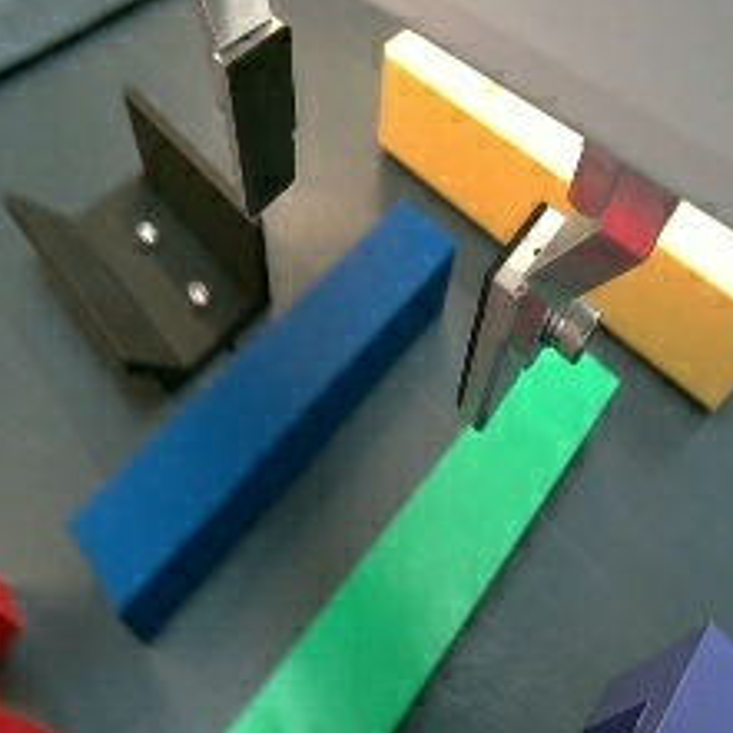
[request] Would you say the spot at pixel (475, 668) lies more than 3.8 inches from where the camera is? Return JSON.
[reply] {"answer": true}
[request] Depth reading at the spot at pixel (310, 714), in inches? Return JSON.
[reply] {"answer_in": 6.6}
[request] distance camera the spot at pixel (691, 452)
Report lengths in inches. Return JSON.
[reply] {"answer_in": 10.4}
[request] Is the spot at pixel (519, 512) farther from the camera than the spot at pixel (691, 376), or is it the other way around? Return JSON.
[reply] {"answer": "spot at pixel (691, 376)"}
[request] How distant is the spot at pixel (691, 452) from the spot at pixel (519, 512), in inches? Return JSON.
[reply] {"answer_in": 4.7}
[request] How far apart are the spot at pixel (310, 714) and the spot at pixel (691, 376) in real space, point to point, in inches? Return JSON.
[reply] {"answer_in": 8.8}
